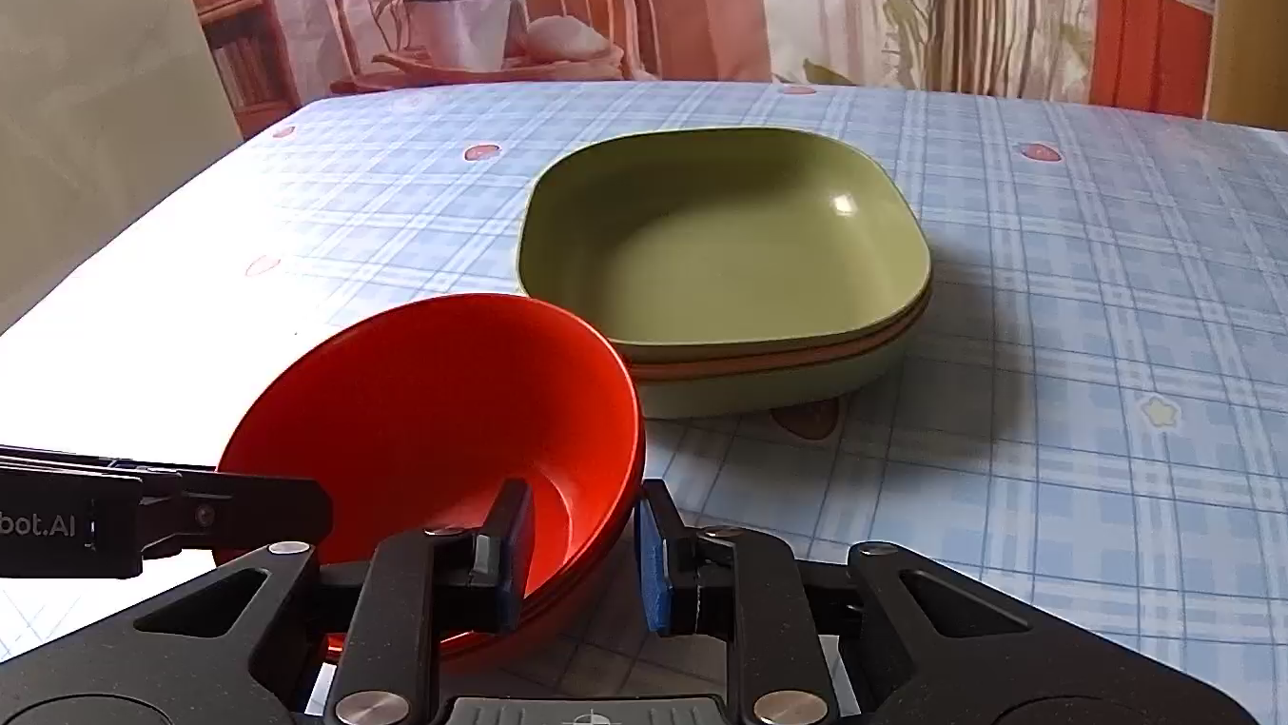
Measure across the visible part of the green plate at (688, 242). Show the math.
Physical span ≈ 15.0 cm
Edge pixels: (518, 259), (917, 225)
Apparent span = √((917 − 518)² + (259 − 225)²) = 400 px
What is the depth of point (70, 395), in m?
0.359
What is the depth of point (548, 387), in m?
0.192
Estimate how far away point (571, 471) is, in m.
0.189
